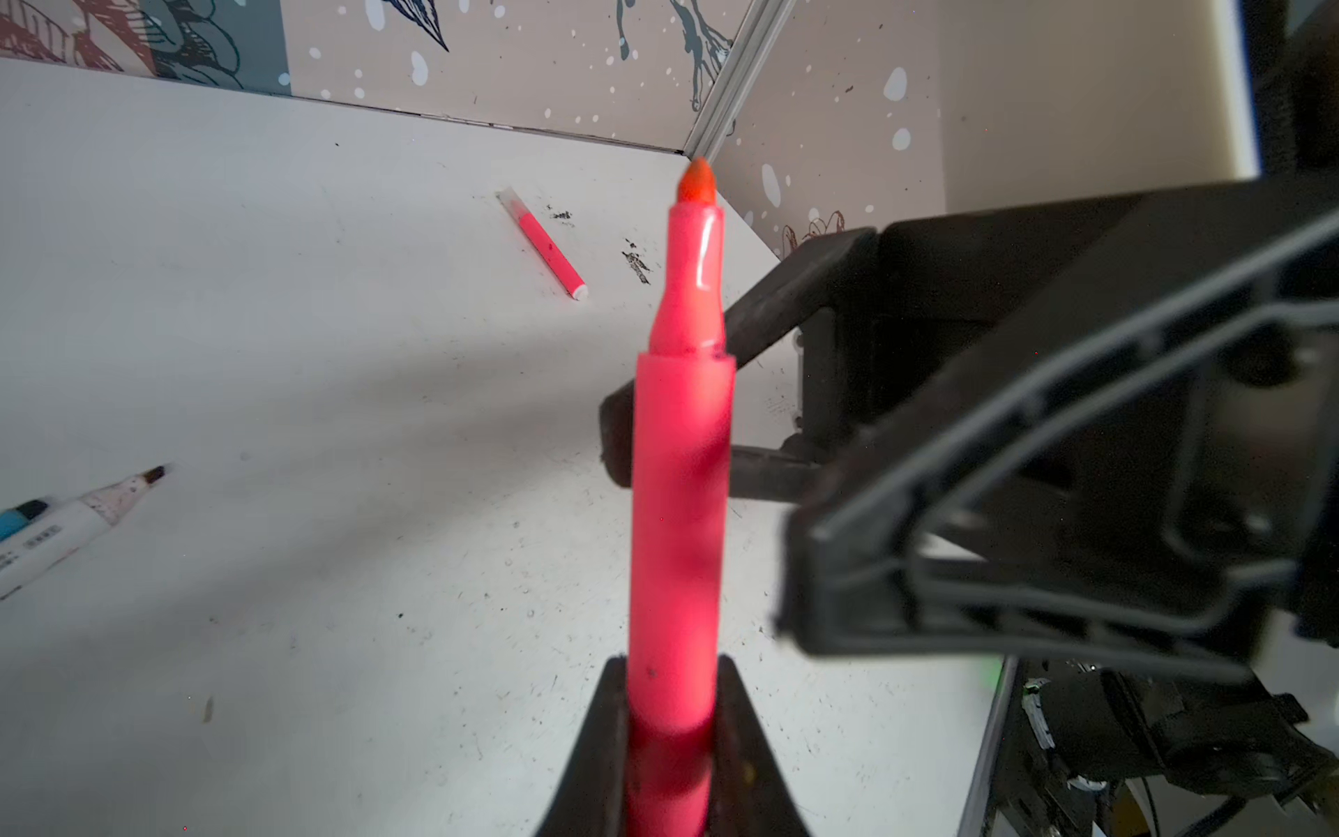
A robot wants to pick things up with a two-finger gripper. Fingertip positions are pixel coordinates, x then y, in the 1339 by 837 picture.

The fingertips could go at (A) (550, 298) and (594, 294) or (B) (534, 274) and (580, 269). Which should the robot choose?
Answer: B

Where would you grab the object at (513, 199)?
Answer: [[503, 229], [550, 229]]

